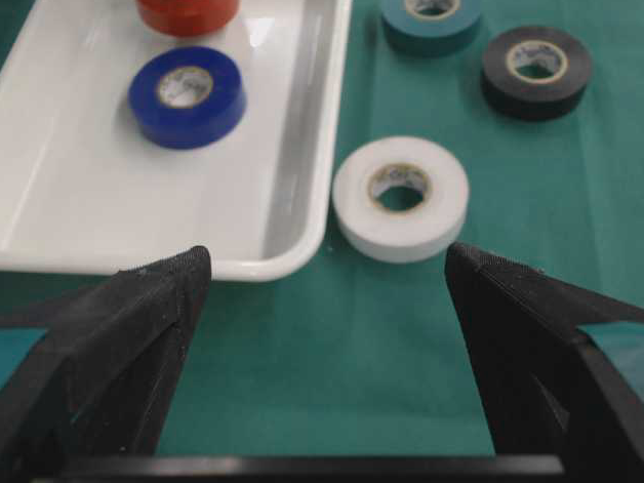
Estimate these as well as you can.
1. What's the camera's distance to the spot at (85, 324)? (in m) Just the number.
0.104
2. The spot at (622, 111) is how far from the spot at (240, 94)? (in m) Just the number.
0.241
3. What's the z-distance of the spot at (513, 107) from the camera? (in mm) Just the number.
403
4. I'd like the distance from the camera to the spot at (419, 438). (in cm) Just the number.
31.4
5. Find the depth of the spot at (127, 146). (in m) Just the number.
0.429
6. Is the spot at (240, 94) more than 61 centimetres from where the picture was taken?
no
